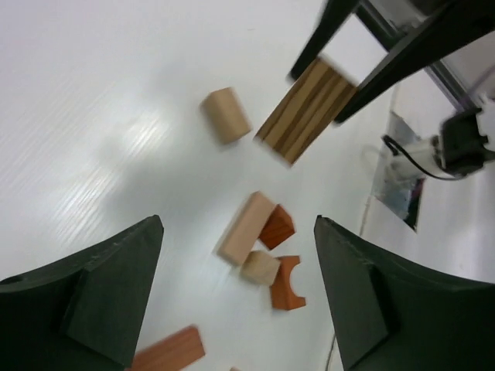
For a vector drawn from the pale tan wooden block @ [222, 107] to the striped wooden block @ [322, 92] in image coordinates, does its horizontal component point left or right?

right

If a robot asked for the rightmost of the pale tan wooden block @ [222, 107] and the striped wooden block @ [322, 92] picked the pale tan wooden block @ [222, 107], did it make a mistake?

yes

Suppose the striped wooden block @ [322, 92] and the pale tan wooden block @ [222, 107] were aligned directly in front of the lens, one behind the other. Which would be hidden, the striped wooden block @ [322, 92] or the pale tan wooden block @ [222, 107]?

the pale tan wooden block

